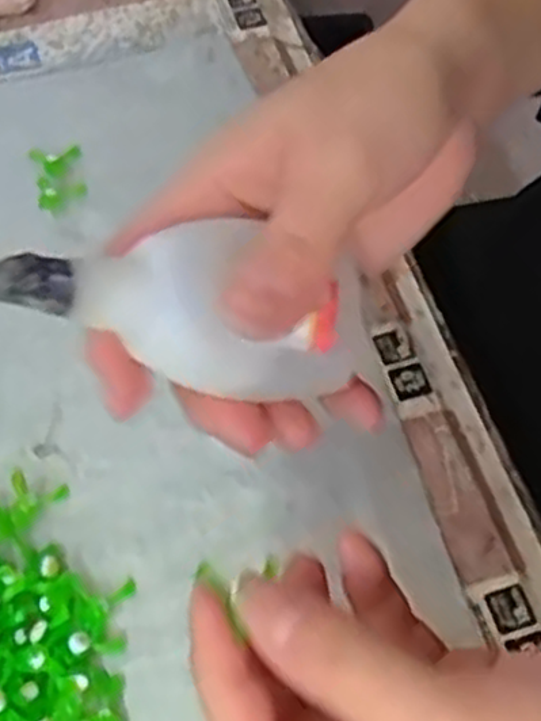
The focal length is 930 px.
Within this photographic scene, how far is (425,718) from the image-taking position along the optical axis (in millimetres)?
192

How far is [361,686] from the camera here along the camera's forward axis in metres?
0.20

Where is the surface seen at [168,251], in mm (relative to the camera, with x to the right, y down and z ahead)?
(-24, -26, 214)

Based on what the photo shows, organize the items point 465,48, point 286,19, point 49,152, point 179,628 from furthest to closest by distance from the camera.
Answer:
point 286,19
point 49,152
point 179,628
point 465,48

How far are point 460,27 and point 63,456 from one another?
0.605ft

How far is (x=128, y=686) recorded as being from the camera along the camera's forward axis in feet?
0.92

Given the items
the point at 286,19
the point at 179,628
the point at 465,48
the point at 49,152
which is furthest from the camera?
the point at 286,19

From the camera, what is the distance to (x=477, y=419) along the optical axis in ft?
1.09

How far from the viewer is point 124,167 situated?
0.38 meters

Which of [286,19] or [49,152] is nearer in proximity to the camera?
[49,152]

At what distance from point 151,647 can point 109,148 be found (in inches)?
7.92

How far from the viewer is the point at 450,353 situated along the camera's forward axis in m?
0.35

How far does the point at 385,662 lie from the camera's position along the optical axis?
20.0 centimetres

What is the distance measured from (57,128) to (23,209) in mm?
44

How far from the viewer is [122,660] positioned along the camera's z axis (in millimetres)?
283

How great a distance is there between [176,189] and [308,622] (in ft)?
0.36

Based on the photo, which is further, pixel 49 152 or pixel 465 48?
pixel 49 152

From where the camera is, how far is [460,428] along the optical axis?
1.077 ft

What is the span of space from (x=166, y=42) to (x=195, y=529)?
22.3 centimetres

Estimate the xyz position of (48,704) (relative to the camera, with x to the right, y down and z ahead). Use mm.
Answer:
(-64, 98, 271)

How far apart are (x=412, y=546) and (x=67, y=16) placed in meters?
0.28

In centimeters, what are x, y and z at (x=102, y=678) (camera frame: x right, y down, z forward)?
(-4.9, 9.3, 27.8)
